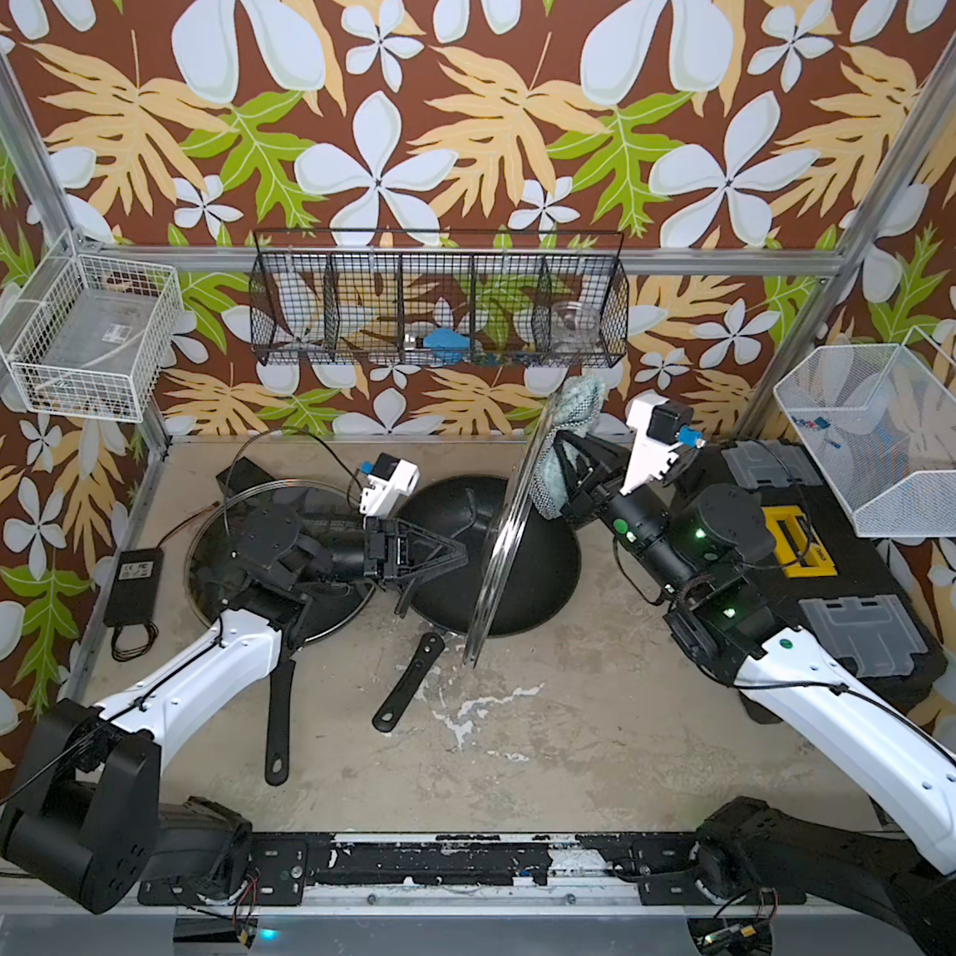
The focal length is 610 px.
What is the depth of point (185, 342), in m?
1.093
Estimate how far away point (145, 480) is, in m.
1.229
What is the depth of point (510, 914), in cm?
73.5
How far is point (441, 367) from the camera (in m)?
1.128
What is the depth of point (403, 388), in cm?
118.4
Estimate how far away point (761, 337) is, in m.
1.089
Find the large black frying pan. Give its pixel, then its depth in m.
(289, 554), 0.580 m
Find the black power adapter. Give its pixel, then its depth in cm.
(135, 589), 100.0 cm
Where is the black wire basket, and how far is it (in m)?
(406, 300), 0.993 m
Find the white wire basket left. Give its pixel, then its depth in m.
(93, 338), 0.873 m
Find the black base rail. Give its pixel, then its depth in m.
(663, 869), 0.757 m
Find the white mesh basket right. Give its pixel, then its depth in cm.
(910, 446), 83.4 cm
